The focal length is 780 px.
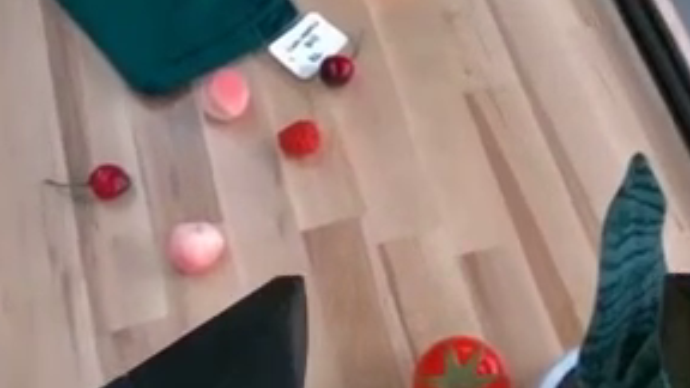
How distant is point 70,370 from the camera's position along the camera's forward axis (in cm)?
46.7

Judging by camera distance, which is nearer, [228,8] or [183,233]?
[183,233]

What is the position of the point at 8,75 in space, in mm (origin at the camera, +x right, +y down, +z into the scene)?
(-225, -80, 544)

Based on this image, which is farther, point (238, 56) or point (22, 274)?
point (238, 56)

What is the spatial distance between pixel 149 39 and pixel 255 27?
71 mm

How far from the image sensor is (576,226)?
1.662 feet

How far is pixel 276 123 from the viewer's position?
1.751 ft

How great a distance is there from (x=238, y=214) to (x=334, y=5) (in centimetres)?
17.6

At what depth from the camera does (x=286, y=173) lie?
0.518 metres

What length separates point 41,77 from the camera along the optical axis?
1.783ft

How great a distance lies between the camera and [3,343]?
473 mm

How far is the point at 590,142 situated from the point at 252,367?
488mm

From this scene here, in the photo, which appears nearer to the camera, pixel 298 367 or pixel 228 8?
pixel 298 367

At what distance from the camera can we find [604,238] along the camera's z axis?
0.979 ft

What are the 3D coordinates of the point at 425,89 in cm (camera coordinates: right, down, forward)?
(5.8, -7.4, 54.6)

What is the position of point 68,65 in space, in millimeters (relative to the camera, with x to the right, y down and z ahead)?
(-188, -88, 548)

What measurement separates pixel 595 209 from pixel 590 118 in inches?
2.77

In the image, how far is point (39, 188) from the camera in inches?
20.14

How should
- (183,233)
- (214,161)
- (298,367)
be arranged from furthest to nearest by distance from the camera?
(214,161) > (183,233) > (298,367)

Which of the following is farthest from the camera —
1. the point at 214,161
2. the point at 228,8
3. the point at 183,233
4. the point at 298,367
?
the point at 228,8

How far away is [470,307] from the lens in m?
0.485

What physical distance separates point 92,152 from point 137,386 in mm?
472

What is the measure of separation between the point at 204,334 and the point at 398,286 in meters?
0.408
